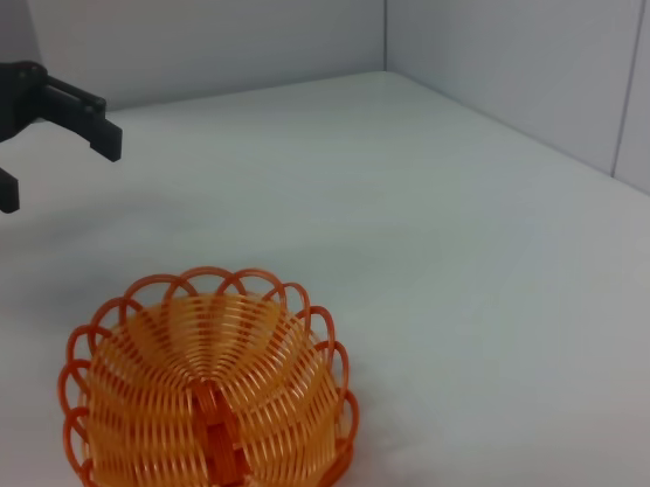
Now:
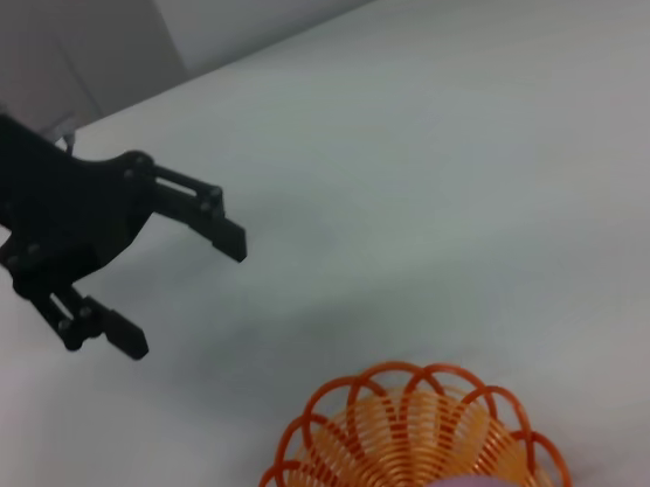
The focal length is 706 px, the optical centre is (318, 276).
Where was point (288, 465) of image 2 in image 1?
[101, 331]
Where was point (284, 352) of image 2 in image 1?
[111, 296]
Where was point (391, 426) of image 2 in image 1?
[198, 324]
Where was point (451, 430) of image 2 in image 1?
[249, 326]
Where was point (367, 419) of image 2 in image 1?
[178, 316]
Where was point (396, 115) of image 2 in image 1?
[242, 163]
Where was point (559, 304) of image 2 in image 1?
[350, 277]
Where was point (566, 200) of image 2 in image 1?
[366, 220]
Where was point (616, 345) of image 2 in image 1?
[389, 300]
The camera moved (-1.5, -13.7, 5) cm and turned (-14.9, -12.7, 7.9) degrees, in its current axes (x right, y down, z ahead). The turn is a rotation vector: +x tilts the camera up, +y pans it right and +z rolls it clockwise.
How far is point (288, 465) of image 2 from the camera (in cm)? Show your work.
In image 1: (101, 331)
Lens distortion: small
Corrected for the turn = (101, 331) rotated by (14.9, 12.7, -7.9) degrees = (260, 165)
Parallax in y = 165 − 465 = -300 px
Pixels from centre = 165 − 276 = -111 px
Depth = (focal length × move down − pixels from centre × move ahead) ÷ parallax = (706 × (-13.7) − (-111) × 5) ÷ (-300) = (-9672.2 − (-555)) ÷ (-300) = -9117.2 ÷ (-300) = 30.4 cm
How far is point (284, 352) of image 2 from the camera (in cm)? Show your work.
In image 1: (111, 296)
Lens distortion: small
Corrected for the turn = (111, 296) rotated by (14.9, 12.7, -7.9) degrees = (263, 130)
Parallax in y = 130 − 352 = -222 px
Pixels from centre = 130 − 276 = -146 px
Depth = (focal length × move down − pixels from centre × move ahead) ÷ parallax = (706 × (-13.7) − (-146) × 5) ÷ (-222) = (-9672.2 − (-730)) ÷ (-222) = -8942.2 ÷ (-222) = 40.3 cm
